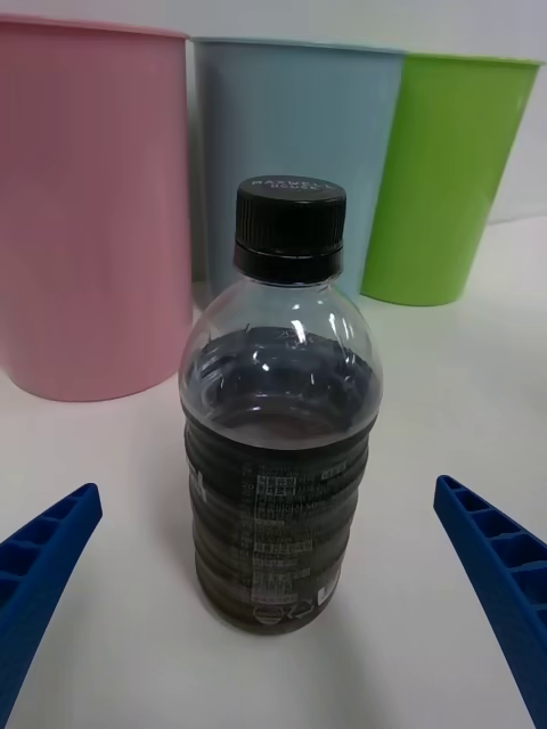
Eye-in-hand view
Question: dist the point at x=51, y=88 to the bottle @ x=280, y=420?
Answer: Somewhere around 20.3 centimeters.

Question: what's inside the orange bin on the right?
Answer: the bin on the right is lime green, not orange, and you can't see inside it.

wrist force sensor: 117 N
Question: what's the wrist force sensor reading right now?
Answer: the wrist force sensor reads 117 N.

Question: Tell me if the point at x=22, y=198 is farther away than the bottle @ x=280, y=420.
Answer: yes

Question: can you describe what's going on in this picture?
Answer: a clear plastic bottle of dark liquid with a black cap is standing on a white surface. behind it are three bins in a row: pink, light blue and lime green. two blue gripper fingers poke in from the left and right edges.

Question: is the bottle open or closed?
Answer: closed, with the cap on

